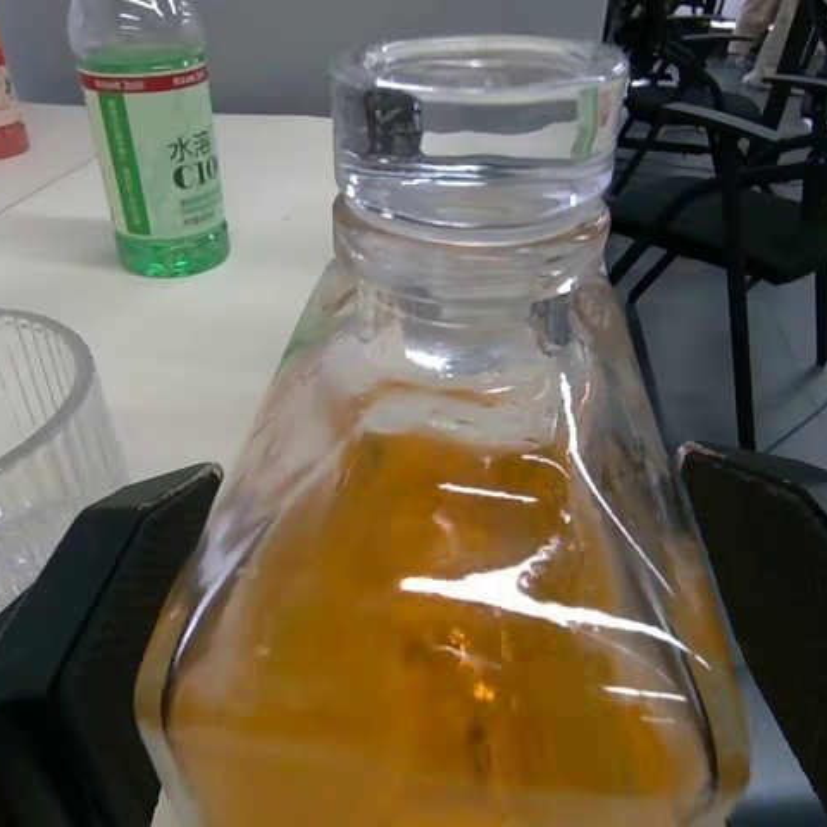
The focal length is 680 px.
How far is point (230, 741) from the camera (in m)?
0.065
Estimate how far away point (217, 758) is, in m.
0.066
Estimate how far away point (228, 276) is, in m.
0.378
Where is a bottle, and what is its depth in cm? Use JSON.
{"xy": [140, 50], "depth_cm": 31.6}
